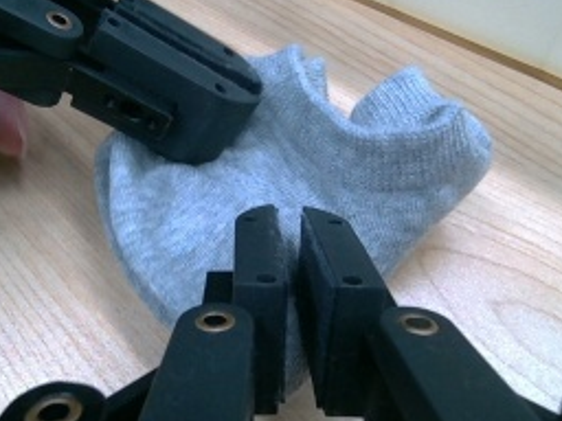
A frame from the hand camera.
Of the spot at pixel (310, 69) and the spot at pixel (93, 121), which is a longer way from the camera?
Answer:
spot at pixel (93, 121)
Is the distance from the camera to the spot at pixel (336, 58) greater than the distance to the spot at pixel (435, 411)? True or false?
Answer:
true
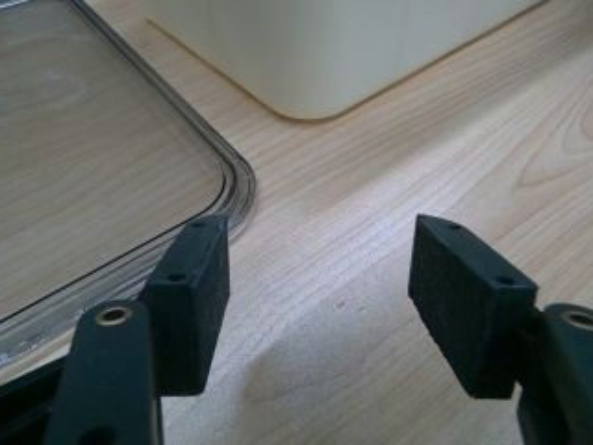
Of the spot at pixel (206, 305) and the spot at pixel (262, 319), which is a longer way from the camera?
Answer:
spot at pixel (262, 319)
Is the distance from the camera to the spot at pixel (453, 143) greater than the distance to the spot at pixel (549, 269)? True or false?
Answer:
true
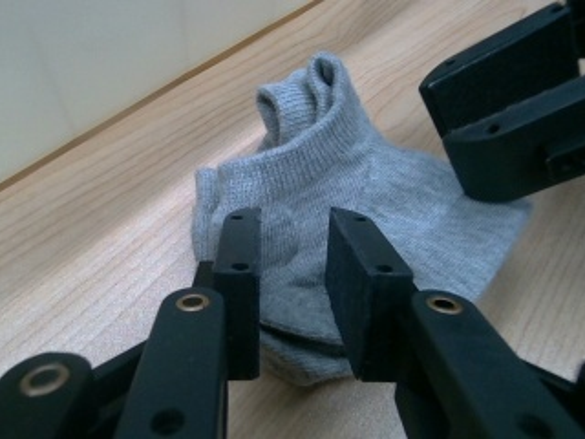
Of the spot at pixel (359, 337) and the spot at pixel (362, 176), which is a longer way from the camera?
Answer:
spot at pixel (362, 176)
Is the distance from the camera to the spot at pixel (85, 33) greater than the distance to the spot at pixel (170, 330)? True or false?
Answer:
true
